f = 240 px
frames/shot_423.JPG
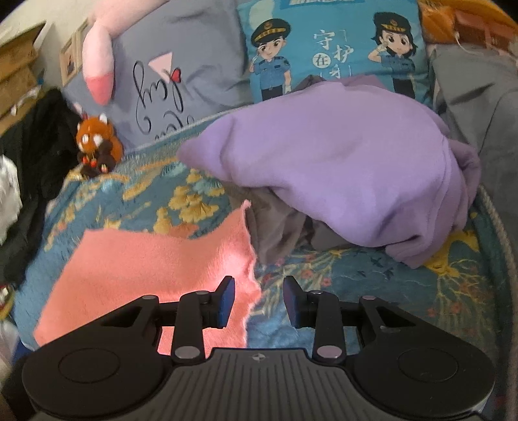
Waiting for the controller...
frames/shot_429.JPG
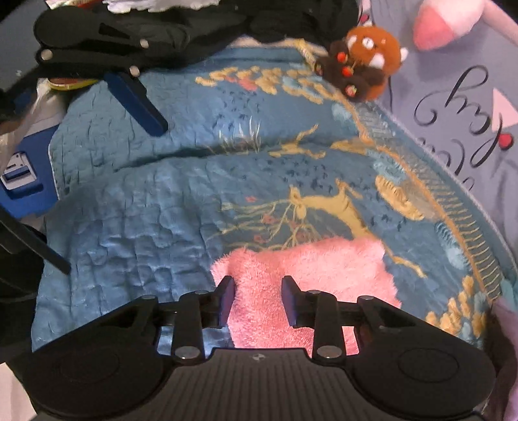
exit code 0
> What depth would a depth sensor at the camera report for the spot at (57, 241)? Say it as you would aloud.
Eighteen centimetres.
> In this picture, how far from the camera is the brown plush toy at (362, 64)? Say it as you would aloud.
Forty-three centimetres.
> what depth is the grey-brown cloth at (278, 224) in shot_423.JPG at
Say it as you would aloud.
Twenty-one centimetres.
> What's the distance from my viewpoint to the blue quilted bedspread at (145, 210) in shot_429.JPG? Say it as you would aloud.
Twenty-two centimetres.
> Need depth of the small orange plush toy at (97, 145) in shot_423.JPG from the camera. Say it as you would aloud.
Sixty-six centimetres.
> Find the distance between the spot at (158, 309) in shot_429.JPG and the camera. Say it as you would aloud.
Nine centimetres.
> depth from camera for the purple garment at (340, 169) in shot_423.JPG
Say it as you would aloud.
Eighteen centimetres.
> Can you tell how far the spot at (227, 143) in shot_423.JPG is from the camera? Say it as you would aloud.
Twenty-four centimetres.
